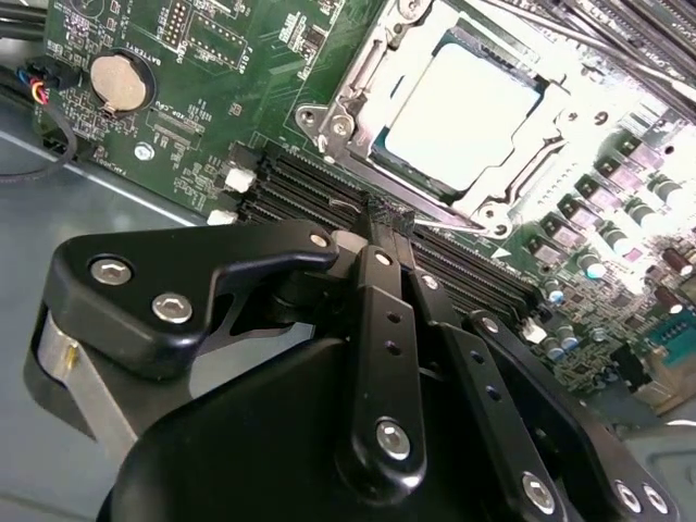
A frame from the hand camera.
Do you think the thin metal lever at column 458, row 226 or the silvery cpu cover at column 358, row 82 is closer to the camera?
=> the silvery cpu cover
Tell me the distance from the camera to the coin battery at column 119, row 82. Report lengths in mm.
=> 156 mm
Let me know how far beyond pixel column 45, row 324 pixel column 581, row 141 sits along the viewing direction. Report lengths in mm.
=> 89 mm
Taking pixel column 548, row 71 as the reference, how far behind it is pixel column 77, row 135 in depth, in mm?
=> 26 mm
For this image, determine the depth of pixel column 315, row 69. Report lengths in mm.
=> 155 mm
